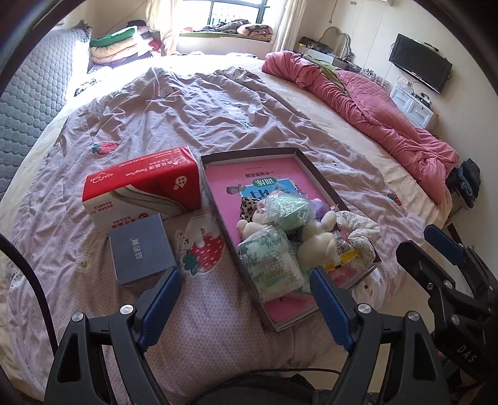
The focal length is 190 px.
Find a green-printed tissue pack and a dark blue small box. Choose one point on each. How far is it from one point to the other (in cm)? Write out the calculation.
Green-printed tissue pack: pixel (272, 265), depth: about 20.6 cm
Dark blue small box: pixel (142, 249), depth: about 19.2 cm
Gap in the image plane: about 14.9 cm
Depth gap = 20.6 - 19.2 = 1.4 cm
Distance = sqrt(gap in the image plane^2 + depth gap^2) = sqrt(14.9^2 + 1.4^2) = 15.0 cm
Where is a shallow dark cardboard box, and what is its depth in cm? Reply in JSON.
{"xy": [307, 160], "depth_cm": 39.1}
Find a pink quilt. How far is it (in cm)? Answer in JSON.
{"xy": [373, 106], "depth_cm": 64.5}
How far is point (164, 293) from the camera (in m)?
0.088
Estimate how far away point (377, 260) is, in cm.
27.4
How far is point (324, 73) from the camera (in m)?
0.791
